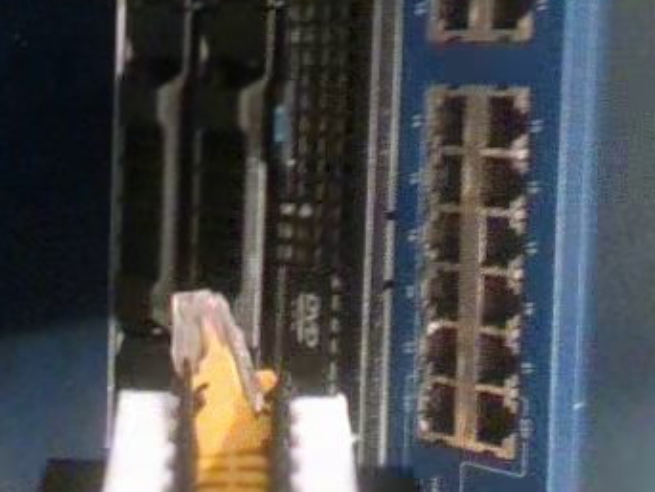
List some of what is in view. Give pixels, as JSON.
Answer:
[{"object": "cable", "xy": [226, 448]}]

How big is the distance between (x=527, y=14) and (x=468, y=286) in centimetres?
6.7

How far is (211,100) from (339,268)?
0.193ft

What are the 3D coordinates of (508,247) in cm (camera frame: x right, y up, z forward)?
(4.3, 0.0, 28.2)

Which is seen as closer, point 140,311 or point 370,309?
point 370,309

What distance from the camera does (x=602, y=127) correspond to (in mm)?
286

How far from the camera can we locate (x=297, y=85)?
0.972ft

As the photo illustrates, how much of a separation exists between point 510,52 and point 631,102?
0.042 meters

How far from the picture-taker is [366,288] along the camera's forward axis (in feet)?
0.960

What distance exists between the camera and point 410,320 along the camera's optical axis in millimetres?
297

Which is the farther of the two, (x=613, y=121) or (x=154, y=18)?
(x=154, y=18)

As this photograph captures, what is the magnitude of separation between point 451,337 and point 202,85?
0.094m

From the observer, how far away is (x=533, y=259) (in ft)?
0.913

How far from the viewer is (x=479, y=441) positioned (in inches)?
11.46

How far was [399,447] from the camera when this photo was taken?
30.3 cm

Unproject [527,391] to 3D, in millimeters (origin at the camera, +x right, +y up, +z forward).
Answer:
(47, -34, 283)

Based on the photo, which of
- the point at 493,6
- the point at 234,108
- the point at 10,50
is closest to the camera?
the point at 493,6

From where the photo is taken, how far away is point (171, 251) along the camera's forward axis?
1.058ft
